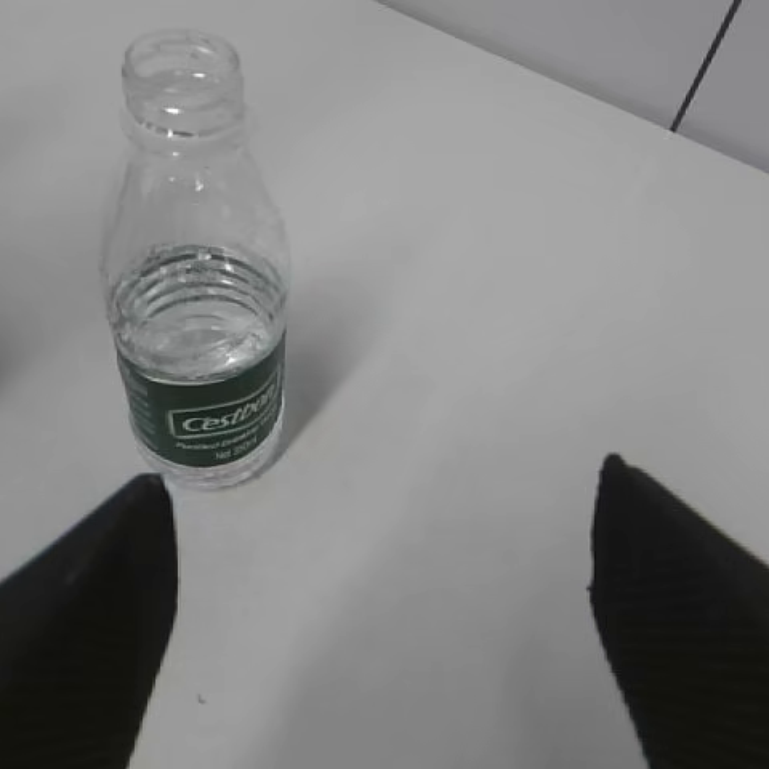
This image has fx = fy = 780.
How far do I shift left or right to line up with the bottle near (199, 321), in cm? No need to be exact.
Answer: Estimate: 5 cm to the left.
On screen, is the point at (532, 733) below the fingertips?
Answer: Yes.
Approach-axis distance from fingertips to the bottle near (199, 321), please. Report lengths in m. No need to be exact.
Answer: I'd say 0.12 m.
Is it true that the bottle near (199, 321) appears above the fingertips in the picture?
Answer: Yes.
